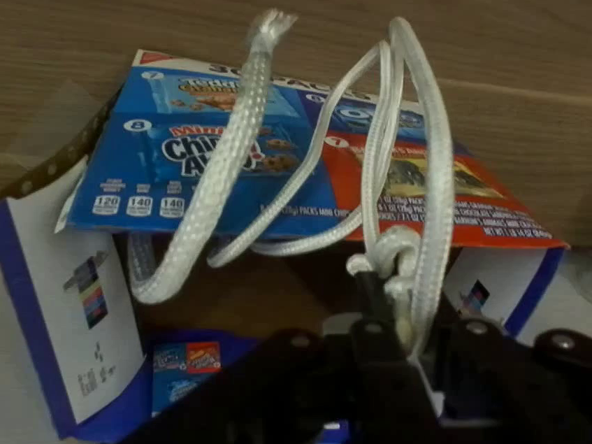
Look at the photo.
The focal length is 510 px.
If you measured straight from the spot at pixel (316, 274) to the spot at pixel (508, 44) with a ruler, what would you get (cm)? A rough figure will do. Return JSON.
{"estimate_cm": 26}

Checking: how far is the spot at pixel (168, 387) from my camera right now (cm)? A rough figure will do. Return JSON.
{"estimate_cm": 34}

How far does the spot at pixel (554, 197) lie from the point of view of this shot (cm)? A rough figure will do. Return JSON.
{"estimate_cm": 52}

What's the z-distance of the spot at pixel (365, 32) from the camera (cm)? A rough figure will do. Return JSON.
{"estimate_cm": 41}

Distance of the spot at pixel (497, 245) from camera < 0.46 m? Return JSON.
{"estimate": true}

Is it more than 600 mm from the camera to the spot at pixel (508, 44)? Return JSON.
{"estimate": false}

